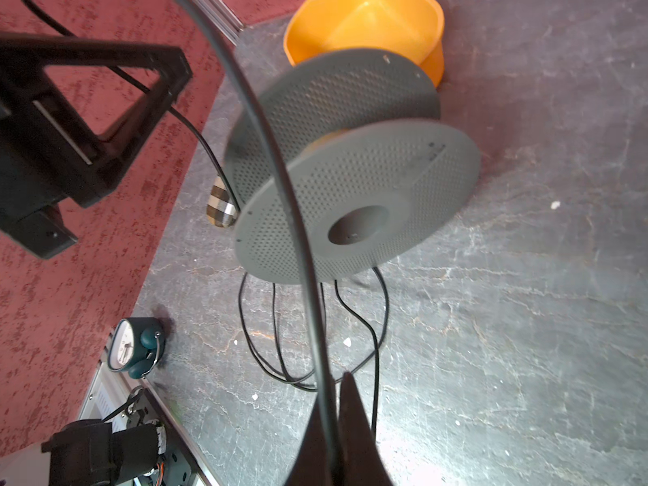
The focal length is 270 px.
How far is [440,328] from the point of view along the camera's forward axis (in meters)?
0.27

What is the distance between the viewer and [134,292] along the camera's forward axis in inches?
26.43

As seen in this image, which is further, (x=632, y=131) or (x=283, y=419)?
(x=283, y=419)

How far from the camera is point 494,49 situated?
11.58 inches

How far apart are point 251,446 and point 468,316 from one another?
31.0 centimetres

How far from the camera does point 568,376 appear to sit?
0.21 m

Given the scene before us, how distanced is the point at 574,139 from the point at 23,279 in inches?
33.10

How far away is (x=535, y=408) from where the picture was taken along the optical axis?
0.710ft

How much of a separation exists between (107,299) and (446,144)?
29.51 inches

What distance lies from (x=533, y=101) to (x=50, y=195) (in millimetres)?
372

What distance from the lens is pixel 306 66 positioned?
0.498 ft

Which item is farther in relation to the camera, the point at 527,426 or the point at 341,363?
the point at 341,363

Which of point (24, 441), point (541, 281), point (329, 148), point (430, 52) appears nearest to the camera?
point (329, 148)

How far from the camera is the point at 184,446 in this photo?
0.42m

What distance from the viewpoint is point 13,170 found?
10.5cm

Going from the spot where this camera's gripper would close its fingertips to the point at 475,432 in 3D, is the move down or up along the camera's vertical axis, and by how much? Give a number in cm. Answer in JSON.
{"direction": "down", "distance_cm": 10.5}

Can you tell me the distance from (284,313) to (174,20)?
25.12 inches

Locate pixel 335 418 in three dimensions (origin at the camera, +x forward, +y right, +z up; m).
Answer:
(0.071, 0.003, -0.042)

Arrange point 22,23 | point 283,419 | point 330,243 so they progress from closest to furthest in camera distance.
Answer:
point 330,243 → point 283,419 → point 22,23

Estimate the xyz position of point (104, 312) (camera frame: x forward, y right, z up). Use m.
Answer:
(0.634, -0.491, -0.145)

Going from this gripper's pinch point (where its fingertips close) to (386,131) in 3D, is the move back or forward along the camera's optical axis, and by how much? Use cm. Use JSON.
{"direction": "forward", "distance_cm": 5.0}

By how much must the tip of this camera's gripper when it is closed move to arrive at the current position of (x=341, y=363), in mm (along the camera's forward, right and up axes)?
(222, 18, -82)

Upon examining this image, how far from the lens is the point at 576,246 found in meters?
0.22

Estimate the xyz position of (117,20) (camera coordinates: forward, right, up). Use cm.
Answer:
(52.3, -39.3, 39.7)

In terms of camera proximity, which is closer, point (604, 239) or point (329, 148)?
point (329, 148)

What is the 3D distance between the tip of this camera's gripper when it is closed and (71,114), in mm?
155

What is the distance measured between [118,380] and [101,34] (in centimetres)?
62.9
